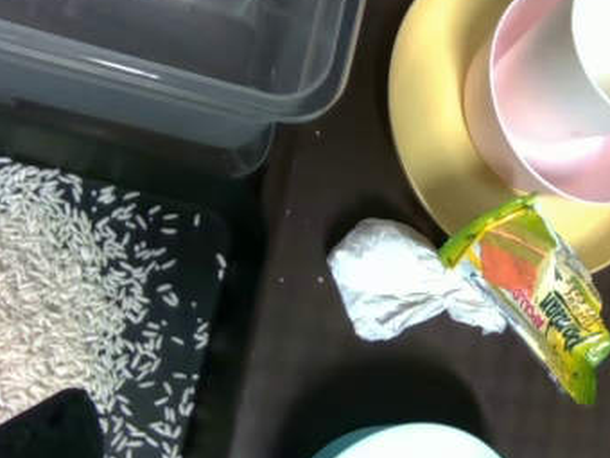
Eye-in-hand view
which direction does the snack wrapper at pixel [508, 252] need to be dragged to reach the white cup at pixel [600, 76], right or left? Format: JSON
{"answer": "right"}
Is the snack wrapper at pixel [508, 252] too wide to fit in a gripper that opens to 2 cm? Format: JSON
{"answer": true}
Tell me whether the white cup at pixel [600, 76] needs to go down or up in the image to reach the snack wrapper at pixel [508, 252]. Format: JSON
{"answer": "down"}
